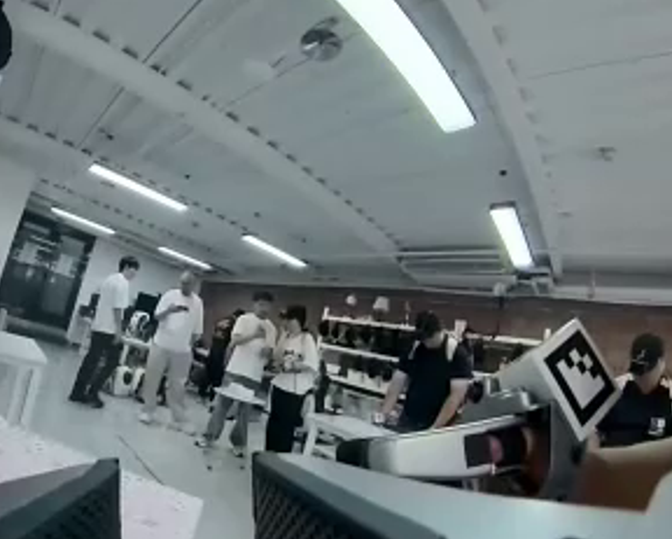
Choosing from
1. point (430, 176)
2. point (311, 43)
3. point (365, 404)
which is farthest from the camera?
point (365, 404)

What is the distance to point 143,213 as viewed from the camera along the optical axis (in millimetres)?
3895

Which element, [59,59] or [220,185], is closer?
[59,59]

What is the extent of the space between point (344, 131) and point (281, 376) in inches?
86.13

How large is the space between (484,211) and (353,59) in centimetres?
205.9

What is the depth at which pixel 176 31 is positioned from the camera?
1.836 m

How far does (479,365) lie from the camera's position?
411.0cm

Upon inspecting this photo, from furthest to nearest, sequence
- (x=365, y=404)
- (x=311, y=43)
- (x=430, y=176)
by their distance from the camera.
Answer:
(x=365, y=404) > (x=430, y=176) > (x=311, y=43)

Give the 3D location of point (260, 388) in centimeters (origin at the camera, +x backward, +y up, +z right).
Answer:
(-334.4, -117.6, -68.5)

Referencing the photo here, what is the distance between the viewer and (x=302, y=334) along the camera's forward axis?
3.365 m

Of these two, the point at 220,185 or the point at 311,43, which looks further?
the point at 220,185

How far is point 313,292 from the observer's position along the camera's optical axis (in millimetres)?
5307

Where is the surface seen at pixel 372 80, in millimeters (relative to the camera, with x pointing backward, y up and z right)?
(-2239, 1190, 295)

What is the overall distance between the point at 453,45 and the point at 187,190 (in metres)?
3.243

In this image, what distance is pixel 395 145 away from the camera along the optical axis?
9.424 feet

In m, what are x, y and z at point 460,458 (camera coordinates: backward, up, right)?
(-0.207, -0.108, 0.080)

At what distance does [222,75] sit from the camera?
2.255 meters

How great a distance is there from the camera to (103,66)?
185.2cm

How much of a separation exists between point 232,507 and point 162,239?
328.4 cm

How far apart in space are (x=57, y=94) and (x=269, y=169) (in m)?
2.134

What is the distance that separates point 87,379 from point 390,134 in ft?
11.781

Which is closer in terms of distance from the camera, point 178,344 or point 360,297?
point 178,344

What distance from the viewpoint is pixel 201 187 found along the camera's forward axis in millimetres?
3930
